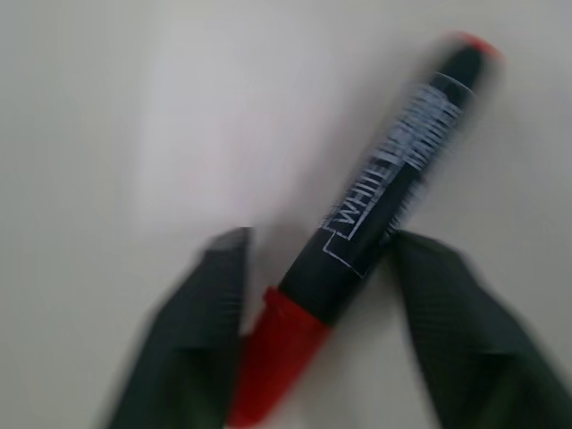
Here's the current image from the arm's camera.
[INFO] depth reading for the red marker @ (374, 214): 8.8 centimeters.
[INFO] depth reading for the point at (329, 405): 8.9 centimeters.
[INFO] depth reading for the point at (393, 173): 8.8 centimeters.
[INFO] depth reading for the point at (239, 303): 7.4 centimeters.
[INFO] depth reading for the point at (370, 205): 8.8 centimeters.
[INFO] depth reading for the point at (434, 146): 9.0 centimeters.
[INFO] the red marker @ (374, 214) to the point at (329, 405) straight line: 4.9 centimeters.
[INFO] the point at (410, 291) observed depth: 7.8 centimeters.
